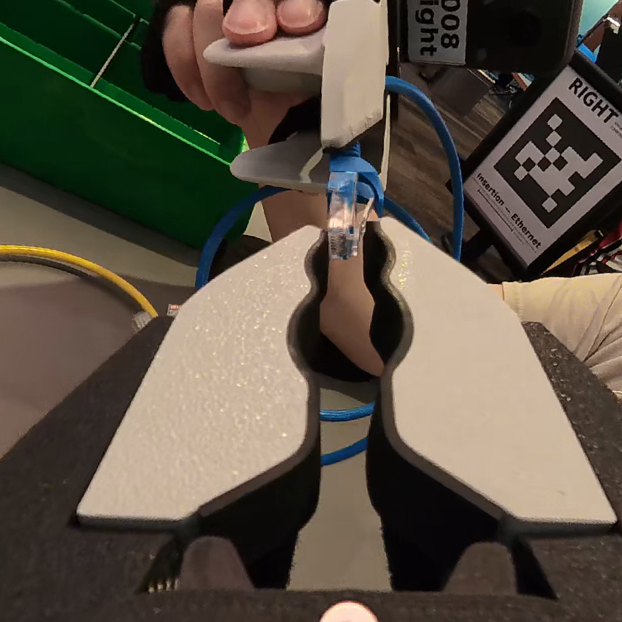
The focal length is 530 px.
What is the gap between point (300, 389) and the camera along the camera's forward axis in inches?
3.24

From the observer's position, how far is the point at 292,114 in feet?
0.708

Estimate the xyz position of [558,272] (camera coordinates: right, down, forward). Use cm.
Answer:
(90.0, -14.9, 182.0)

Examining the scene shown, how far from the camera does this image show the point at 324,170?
0.186 m

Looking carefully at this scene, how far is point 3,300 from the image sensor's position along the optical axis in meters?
0.355

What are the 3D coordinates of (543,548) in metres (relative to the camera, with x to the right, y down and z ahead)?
(0.027, 0.027, 0.062)

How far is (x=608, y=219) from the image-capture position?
1.660 metres

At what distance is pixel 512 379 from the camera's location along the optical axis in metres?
0.082

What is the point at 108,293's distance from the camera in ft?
1.323

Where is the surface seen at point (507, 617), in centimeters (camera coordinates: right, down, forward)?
(1.9, 2.9, 5.2)

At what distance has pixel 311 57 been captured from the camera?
0.155m

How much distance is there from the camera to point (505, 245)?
893 millimetres
